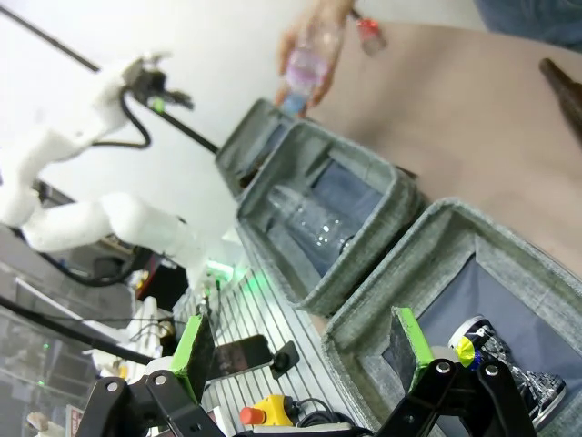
Q1. For this image, determine the depth of the spot at (26, 115). No need to be exact.
A1. around 114 centimetres

Q2. Which is closer to where the photo was taken from, the spot at (159, 74) or the spot at (48, 14)?
A2. the spot at (159, 74)

Q3. I want to know how far the spot at (175, 135) is from the spot at (159, 74). No need to be exact.
A3. around 61 centimetres

Q4. Given 80 centimetres, is the spot at (194, 190) nearer the camera than that?
A4. nope

